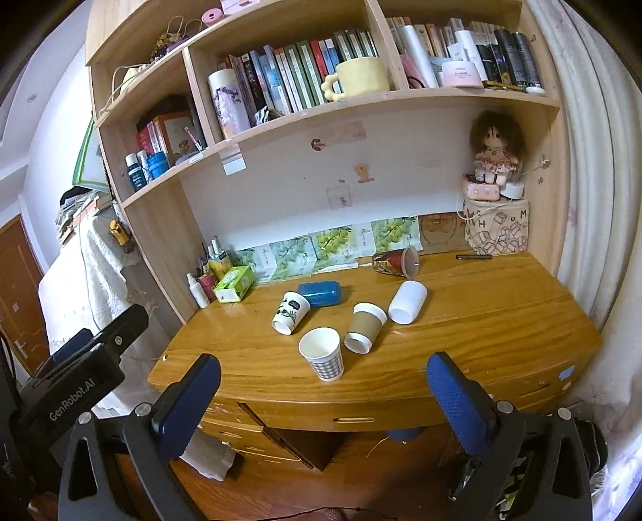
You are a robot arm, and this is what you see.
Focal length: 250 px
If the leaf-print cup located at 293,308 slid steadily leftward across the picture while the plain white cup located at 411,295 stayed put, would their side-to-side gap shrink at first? no
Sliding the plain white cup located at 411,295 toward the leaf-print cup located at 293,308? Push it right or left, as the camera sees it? left
